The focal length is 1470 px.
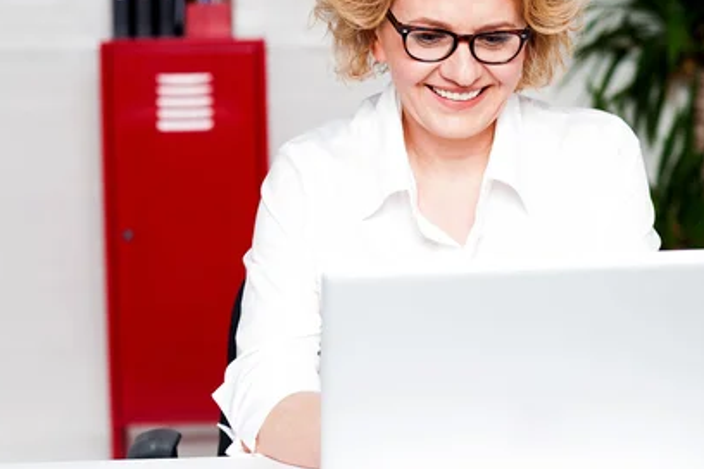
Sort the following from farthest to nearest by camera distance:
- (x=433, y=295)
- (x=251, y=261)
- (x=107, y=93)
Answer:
(x=107, y=93)
(x=251, y=261)
(x=433, y=295)

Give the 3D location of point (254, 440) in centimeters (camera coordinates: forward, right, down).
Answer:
(185, -12, 26)

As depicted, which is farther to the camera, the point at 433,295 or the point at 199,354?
the point at 199,354

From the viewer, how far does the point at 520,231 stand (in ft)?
7.20

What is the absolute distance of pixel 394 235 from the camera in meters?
2.18

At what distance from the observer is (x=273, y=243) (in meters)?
2.08

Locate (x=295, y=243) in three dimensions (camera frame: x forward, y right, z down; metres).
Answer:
(2.09, -0.08, 0.01)

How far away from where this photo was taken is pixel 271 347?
1.96 metres

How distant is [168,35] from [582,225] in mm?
1987

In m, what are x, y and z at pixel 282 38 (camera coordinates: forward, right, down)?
(4.12, -0.20, -0.55)

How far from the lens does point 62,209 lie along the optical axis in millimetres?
4204

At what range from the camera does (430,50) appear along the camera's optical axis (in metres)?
2.05

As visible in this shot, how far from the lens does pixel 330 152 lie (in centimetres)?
219

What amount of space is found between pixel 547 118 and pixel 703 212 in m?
1.75

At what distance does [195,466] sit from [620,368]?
1.85 feet

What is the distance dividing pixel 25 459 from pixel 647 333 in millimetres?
3164

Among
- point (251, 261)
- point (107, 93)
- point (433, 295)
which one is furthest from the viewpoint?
point (107, 93)

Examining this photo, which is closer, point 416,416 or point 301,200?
point 416,416

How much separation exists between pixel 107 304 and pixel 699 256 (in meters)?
2.84

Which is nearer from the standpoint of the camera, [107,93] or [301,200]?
[301,200]

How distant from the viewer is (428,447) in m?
1.43

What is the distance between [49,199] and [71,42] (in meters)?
0.45

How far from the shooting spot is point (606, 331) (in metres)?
1.40
